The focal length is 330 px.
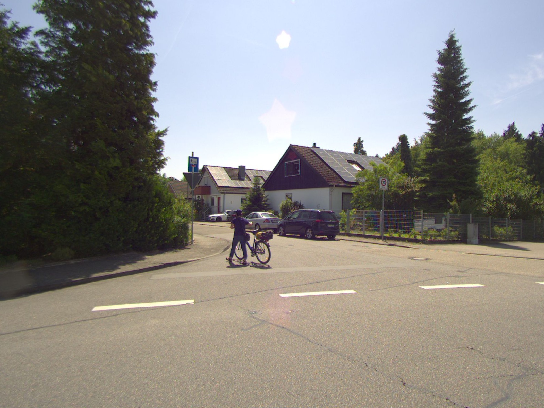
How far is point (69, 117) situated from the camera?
9.23 m

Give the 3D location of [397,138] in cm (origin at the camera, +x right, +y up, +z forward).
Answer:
(1935, 963, 5046)

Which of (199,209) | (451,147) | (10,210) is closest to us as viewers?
(10,210)

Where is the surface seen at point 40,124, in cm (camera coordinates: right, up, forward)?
(-613, 202, 929)

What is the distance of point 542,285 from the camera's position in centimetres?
665

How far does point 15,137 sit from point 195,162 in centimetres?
620

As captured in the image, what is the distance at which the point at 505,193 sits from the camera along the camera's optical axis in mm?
24859

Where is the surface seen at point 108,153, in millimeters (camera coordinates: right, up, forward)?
(-4581, 1374, 9719)

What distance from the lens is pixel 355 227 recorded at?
23.3 metres

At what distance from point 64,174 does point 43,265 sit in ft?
9.15

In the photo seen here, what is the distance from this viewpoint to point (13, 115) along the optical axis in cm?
923

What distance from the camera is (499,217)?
24.8 m

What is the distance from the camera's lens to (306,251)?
12.1 metres

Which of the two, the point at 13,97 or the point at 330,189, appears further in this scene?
the point at 330,189

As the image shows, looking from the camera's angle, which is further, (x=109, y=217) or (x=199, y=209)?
(x=199, y=209)

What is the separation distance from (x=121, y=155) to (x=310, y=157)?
805 inches

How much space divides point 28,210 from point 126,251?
2596 millimetres

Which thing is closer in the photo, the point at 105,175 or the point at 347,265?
the point at 347,265

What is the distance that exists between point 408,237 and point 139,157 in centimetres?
1329

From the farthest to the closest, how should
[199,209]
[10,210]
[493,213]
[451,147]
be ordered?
[199,209], [493,213], [451,147], [10,210]

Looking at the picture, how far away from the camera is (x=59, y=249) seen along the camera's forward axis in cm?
881

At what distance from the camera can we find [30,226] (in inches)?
361

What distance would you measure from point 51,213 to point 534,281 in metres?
12.2
